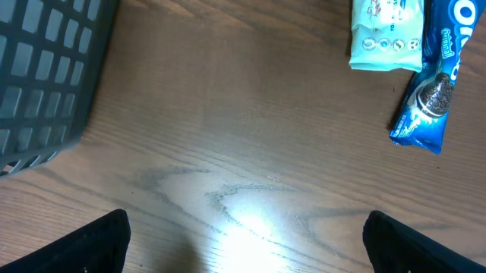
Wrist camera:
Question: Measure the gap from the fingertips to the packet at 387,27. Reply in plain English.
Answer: Straight-line range from the fingertips to the packet at 387,27: 26.9 centimeters.

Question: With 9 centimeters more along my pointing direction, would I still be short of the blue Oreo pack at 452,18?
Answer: yep

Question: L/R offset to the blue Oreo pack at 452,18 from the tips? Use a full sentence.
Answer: To line the gripper up with the blue Oreo pack at 452,18, it needs to move 20.9 centimeters right.

